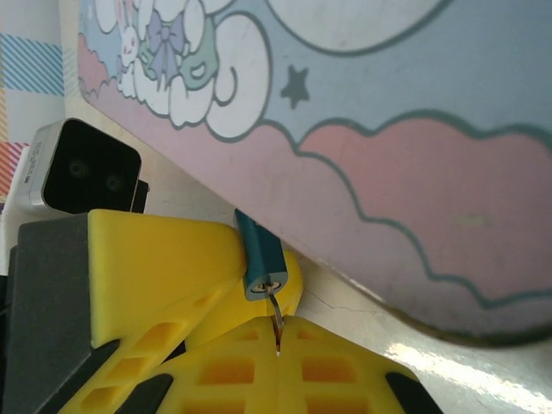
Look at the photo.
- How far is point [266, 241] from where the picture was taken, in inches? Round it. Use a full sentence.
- Point [266, 241] has a depth from the camera of 4 in.
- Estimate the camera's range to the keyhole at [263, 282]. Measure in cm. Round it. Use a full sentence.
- The z-distance from the camera to the keyhole at [263, 282] is 9 cm.
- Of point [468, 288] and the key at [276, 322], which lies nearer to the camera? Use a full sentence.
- Of the key at [276, 322] and point [468, 288], the one nearer the lens is point [468, 288].
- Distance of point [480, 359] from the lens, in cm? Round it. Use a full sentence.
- In this image, the depth of point [480, 359] is roughly 10 cm.
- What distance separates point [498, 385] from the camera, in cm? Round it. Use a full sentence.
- From the lens, point [498, 385] is about 10 cm away.
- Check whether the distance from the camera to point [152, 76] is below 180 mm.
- Yep.
